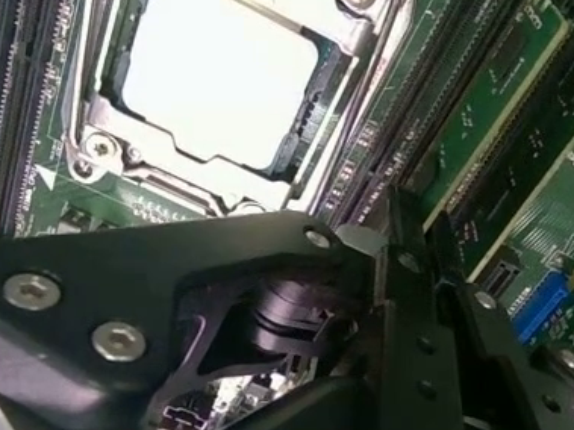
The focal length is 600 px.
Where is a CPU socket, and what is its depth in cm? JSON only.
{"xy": [241, 40], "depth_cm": 14.7}
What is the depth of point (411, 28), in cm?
14.8
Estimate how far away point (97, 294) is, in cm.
7.6
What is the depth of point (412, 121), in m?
0.162
